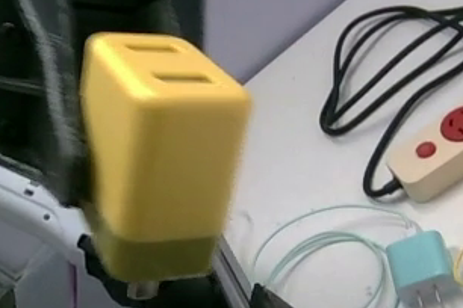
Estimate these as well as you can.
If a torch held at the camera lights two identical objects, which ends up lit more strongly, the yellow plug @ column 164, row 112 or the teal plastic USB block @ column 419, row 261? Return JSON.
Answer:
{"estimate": "the yellow plug"}
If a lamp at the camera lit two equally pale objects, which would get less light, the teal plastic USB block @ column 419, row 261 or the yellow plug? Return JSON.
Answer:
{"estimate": "the teal plastic USB block"}
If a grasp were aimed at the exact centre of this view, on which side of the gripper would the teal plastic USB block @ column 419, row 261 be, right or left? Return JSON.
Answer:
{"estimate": "right"}
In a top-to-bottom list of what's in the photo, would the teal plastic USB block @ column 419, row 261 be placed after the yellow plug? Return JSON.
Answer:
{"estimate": "yes"}
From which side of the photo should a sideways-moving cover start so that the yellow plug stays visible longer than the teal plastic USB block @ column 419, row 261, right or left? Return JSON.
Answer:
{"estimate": "right"}
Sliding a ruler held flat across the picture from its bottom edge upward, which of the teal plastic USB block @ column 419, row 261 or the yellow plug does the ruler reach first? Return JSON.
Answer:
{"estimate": "the teal plastic USB block"}
